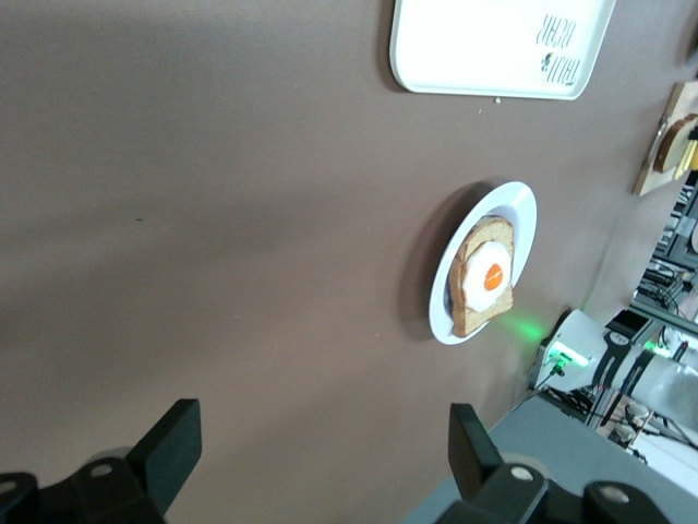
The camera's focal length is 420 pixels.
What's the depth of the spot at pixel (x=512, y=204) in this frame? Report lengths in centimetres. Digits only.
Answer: 52.2
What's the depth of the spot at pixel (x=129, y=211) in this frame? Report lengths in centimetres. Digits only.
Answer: 25.1
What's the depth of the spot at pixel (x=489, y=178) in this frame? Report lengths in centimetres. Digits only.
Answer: 51.3
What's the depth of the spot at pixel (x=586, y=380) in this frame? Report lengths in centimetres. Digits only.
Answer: 95.4
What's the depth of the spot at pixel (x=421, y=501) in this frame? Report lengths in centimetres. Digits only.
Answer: 82.6
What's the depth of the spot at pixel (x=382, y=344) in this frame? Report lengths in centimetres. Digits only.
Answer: 50.2
